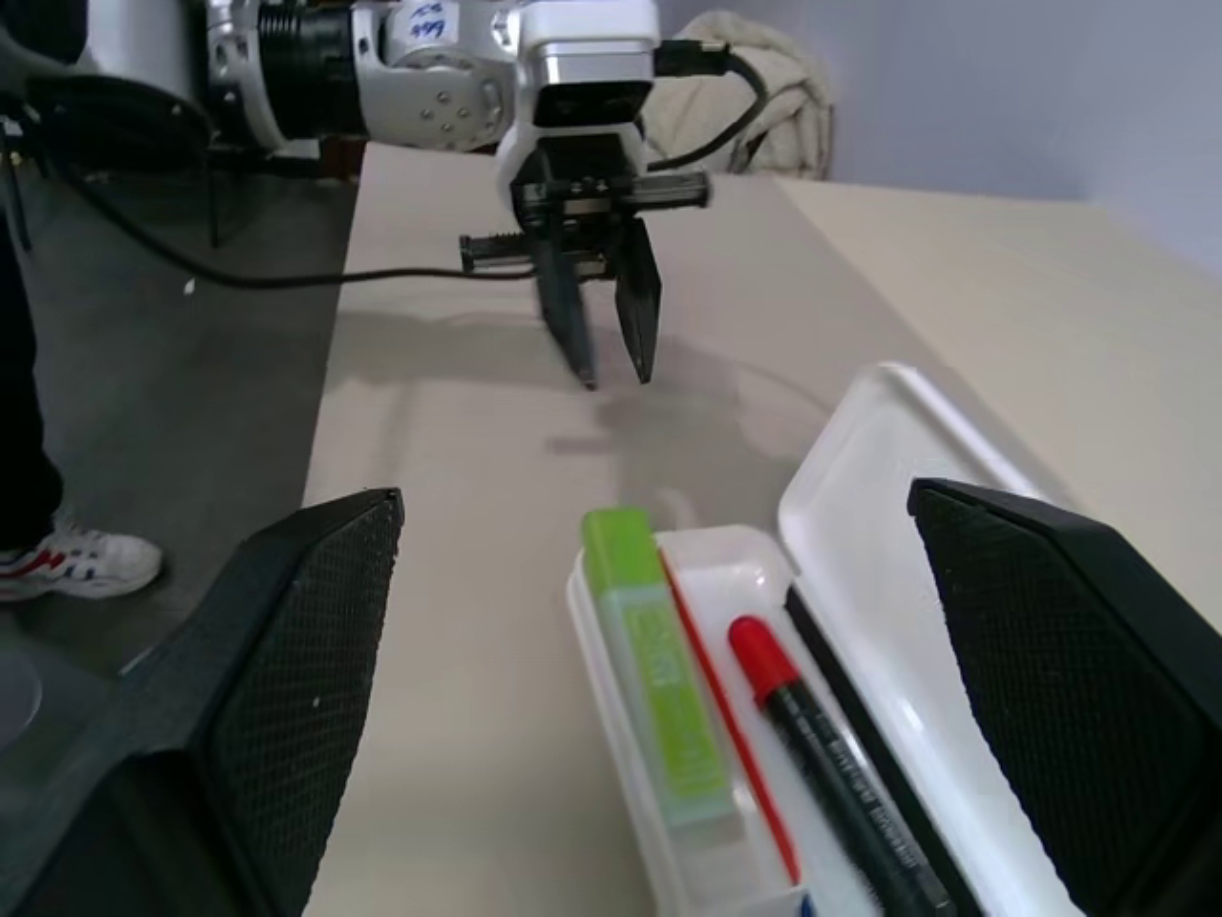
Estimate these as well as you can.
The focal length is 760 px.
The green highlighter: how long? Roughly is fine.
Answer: Approximately 118 millimetres.
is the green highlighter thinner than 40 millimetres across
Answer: Yep.
